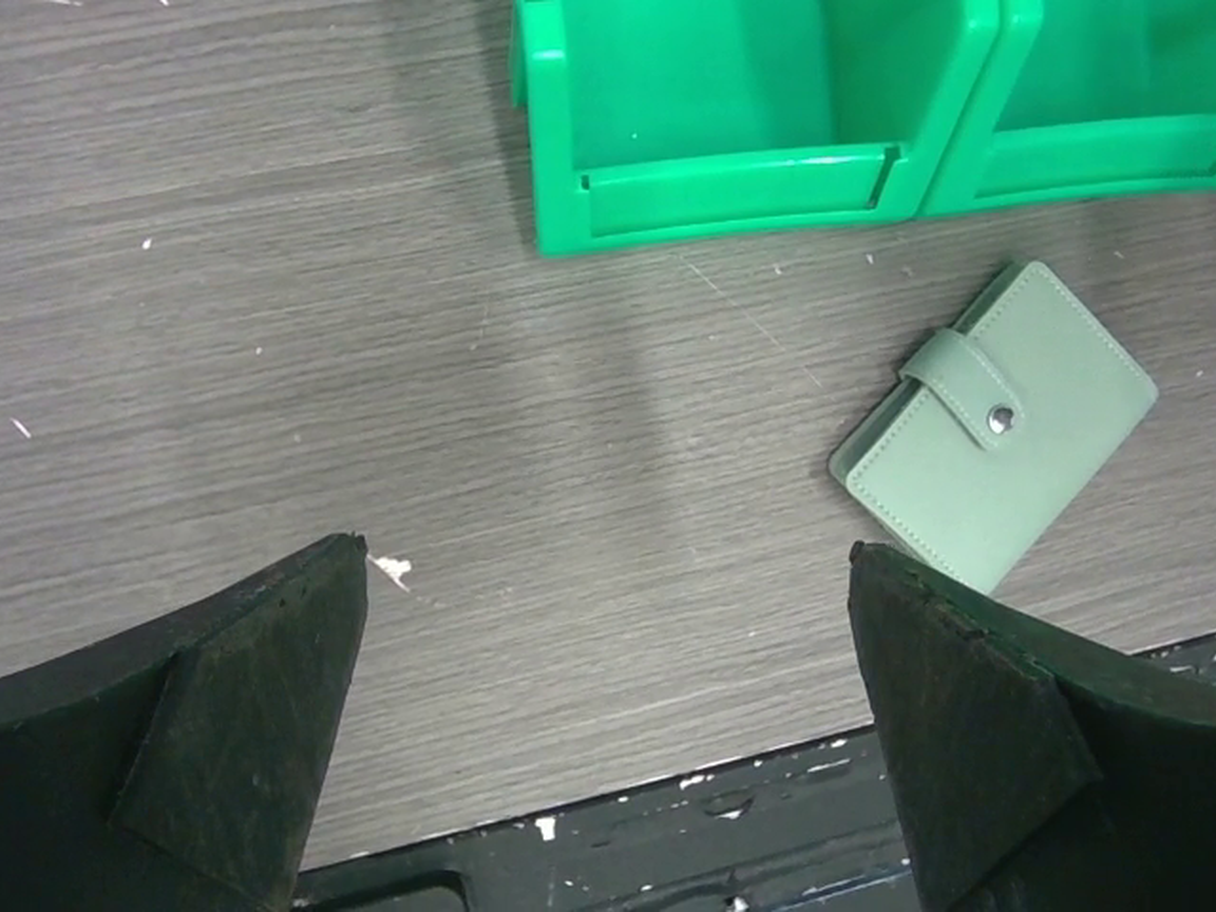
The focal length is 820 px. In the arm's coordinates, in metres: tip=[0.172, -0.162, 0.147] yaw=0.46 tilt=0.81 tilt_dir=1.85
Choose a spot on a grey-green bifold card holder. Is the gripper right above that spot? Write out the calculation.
Grey-green bifold card holder: at (1019, 399)
Going straight down, the gripper lands at: (536, 484)
Error right in the image: about 0.165 m
Error up in the image: about 0.029 m
Image right, in the arm's axes = (cos(yaw), sin(yaw)) = (cos(0.46), sin(0.46)) = (0.896, 0.444)
Image up, in the arm's axes = (-sin(yaw), cos(yaw)) = (-0.444, 0.896)
Move = error right * image right + error up * image up = 0.165 * (0.896, 0.444) + 0.029 * (-0.444, 0.896) = (0.135, 0.099) m
Goal = tip + move = (0.172, -0.162) + (0.135, 0.099) = (0.307, -0.063) m
Length of the move = sqrt(0.135^2 + 0.099^2) = 0.167 m
Lined up (within 0.02 m)? 0.167 >= 0.02, so no
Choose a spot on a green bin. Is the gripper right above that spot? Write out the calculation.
Green bin: at (740, 114)
Going straight down, the gripper lands at: (536, 484)
Error right in the image: about 0.068 m
Error up in the image: about 0.124 m
Image right, in the arm's axes = (cos(yaw), sin(yaw)) = (cos(0.46), sin(0.46)) = (0.896, 0.444)
Image up, in the arm's axes = (-sin(yaw), cos(yaw)) = (-0.444, 0.896)
Move = error right * image right + error up * image up = 0.068 * (0.896, 0.444) + 0.124 * (-0.444, 0.896) = (0.006, 0.141) m
Goal = tip + move = (0.172, -0.162) + (0.006, 0.141) = (0.178, -0.021) m
Length of the move = sqrt(0.006^2 + 0.141^2) = 0.141 m
Lined up (within 0.02 m)? 0.141 >= 0.02, so no
